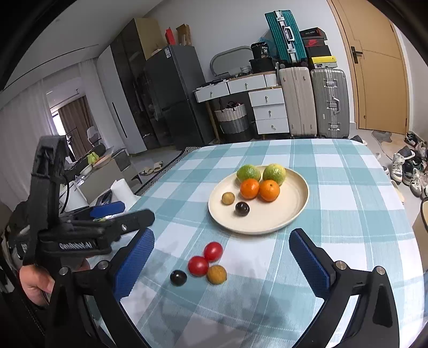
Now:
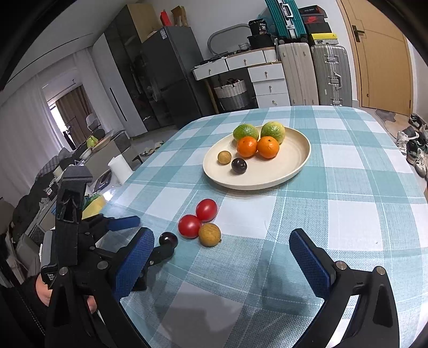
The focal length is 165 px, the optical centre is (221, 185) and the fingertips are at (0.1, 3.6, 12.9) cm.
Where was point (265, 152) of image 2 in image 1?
[267, 196]
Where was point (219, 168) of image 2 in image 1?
[223, 209]
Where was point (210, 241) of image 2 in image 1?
[217, 280]
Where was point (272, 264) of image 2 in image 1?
[271, 299]
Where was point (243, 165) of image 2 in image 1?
[246, 208]
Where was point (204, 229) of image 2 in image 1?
[212, 270]
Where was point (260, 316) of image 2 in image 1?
[259, 341]
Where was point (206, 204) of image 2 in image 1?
[213, 247]
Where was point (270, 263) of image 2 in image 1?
[269, 298]
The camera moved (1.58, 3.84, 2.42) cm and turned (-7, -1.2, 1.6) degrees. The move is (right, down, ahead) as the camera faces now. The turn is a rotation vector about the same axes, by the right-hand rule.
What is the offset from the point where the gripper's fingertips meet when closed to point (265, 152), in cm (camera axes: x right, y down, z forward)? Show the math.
In image 1: (267, 196)
Lens distortion: too large to triangulate
Depth ~ 27.4 cm
Right of the camera ~ 7.6 cm
Down from the camera ~ -5.5 cm
Offset = (right, down, depth) - fingertips = (7.6, -5.5, 27.4) - (0.1, 3.6, 12.9) = (7.5, -9.1, 14.5) cm
Between the fingers? no
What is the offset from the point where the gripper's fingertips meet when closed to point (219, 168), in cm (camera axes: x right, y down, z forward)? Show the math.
In image 1: (223, 209)
Lens distortion: small
Without the rotation = (223, 209) rotated by (7, 1.2, -1.6) degrees = (227, 189)
Parallax in y = 189 - 168 = 21 px
Pixels from centre = 189 - 185 = 4 px
Depth = (focal length * move down - pixels from centre * move ahead) / parallax = (165 * 3.84 - 4 * 2.42) / 21 = (633.6 - 9.68) / 21 = 623.92 / 21 = 29.7 cm
Right of the camera = (x - centre x) * depth / focal length = (219 - 221) * 29.7 / 165 = -0.4 cm
Down from the camera = (y - centre y) * depth / focal length = (168 - 185) * 29.7 / 165 = -3.1 cm
Offset = (right, down, depth) - fingertips = (-0.4, -3.1, 29.7) - (0.1, 3.6, 12.9) = (-0.5, -6.7, 16.8) cm
Between the fingers? no
